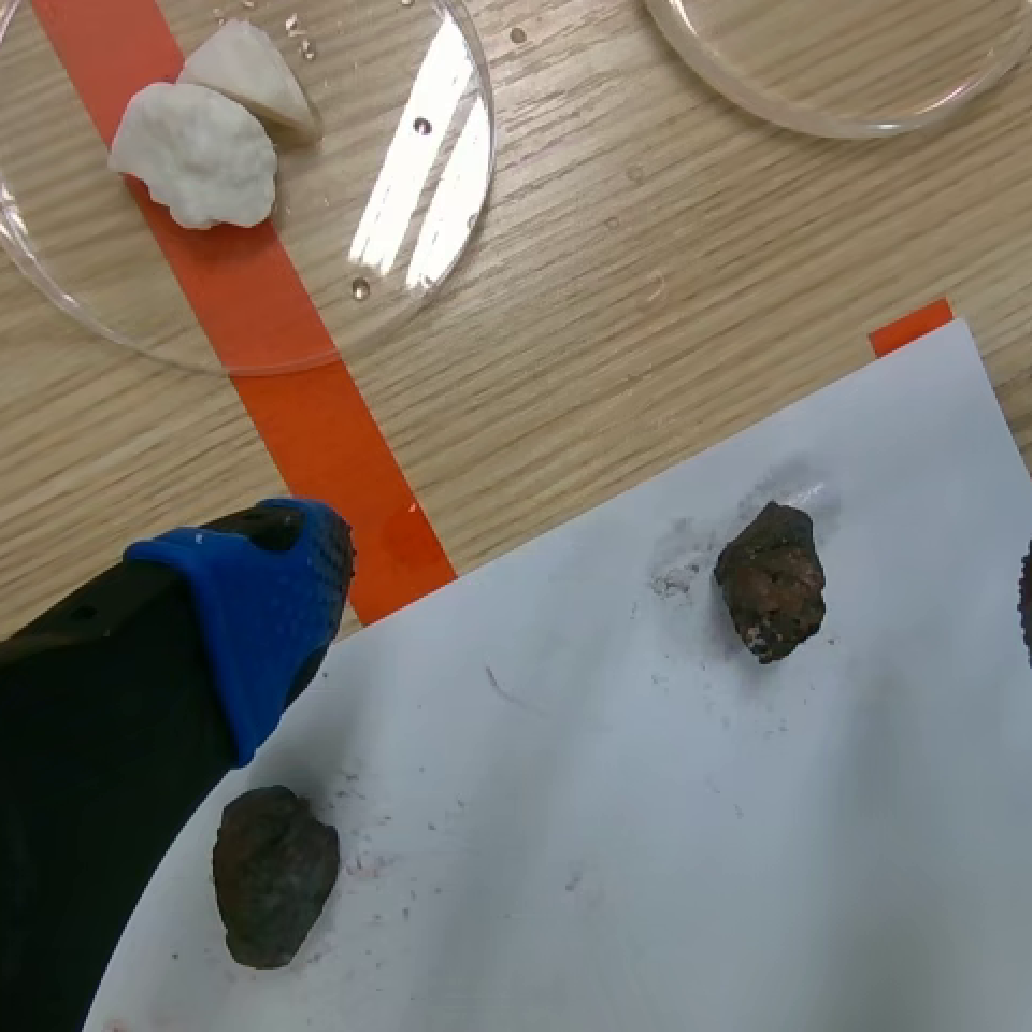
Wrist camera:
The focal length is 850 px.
The real width of the dark brown mineral at 274,858 is roughly two centimetres.
The longest measurement of the dark brown mineral at 274,858 is around three centimetres.
The camera sees the white paper at 609,822 at a depth of sixteen centimetres.
Measured in 3D, the distance from the dark brown mineral at 274,858 to the petri dish at 379,203 is twelve centimetres.
